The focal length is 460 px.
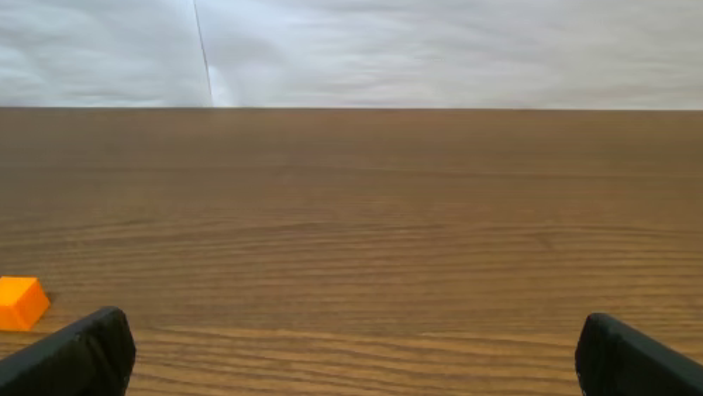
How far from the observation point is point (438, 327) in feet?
1.04

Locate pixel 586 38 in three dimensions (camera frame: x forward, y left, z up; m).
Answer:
(0.571, -0.294, 0.199)

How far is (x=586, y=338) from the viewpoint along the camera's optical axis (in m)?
0.10

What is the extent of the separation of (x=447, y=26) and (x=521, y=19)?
0.09 meters

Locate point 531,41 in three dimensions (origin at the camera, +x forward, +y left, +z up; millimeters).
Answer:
(577, -227, 197)

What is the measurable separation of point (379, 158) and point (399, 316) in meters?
0.23

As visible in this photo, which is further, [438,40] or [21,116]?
[21,116]

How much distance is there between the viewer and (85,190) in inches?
18.59

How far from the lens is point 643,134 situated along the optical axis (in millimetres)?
558

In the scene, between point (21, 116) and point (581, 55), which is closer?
point (581, 55)

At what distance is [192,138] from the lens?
0.57 m

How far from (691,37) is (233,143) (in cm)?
57.8

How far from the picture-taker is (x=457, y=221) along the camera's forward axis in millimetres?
419

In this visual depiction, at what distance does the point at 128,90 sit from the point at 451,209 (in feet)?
1.58

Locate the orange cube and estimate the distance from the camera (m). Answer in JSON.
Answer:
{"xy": [11, 305], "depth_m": 0.307}

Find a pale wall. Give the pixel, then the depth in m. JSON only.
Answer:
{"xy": [468, 21], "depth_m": 0.567}

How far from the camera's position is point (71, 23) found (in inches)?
23.36

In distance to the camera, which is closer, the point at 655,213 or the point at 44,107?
the point at 655,213

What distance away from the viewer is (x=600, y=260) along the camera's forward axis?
1.221 feet
